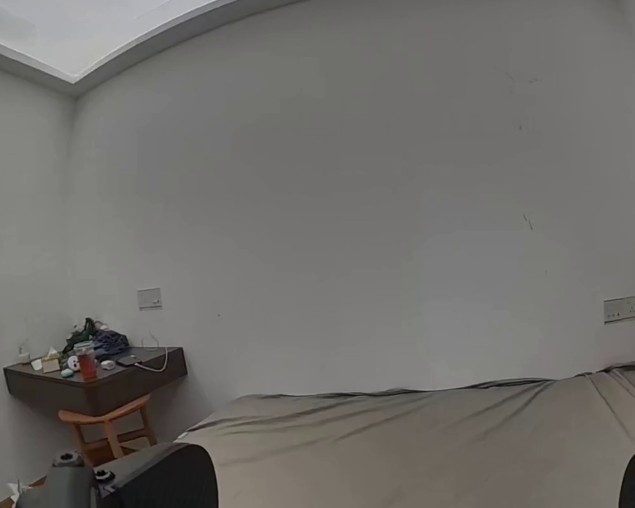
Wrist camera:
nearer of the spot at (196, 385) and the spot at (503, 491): the spot at (503, 491)
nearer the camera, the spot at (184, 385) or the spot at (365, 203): the spot at (365, 203)
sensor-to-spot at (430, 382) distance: 133 cm
